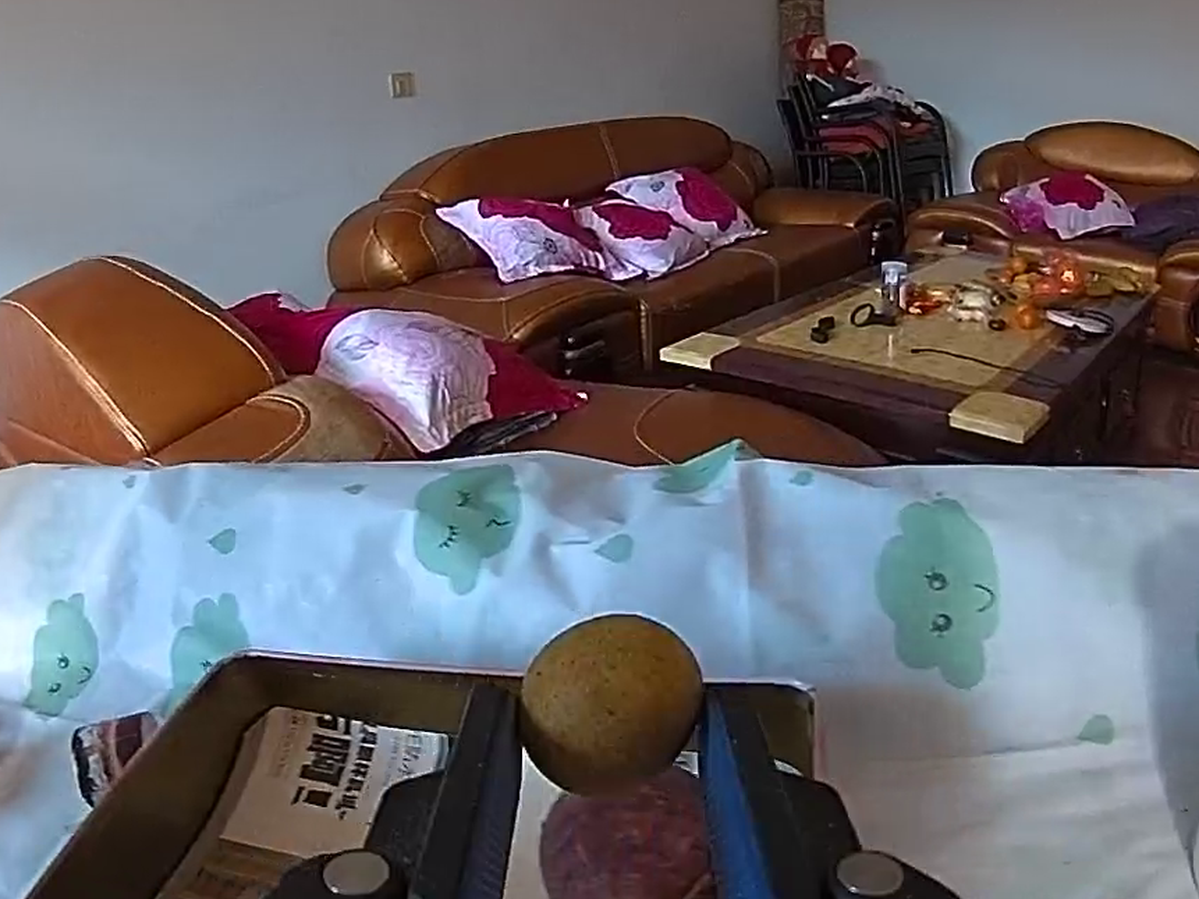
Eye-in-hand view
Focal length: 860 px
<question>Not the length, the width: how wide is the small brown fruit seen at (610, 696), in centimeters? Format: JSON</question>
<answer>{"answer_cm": 2.3}</answer>
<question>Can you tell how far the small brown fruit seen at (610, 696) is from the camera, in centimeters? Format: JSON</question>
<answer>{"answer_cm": 10.5}</answer>
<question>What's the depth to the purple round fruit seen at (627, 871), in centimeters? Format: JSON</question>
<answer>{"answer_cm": 18.8}</answer>
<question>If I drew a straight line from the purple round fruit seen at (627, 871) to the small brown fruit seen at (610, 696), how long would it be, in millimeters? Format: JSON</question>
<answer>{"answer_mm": 104}</answer>
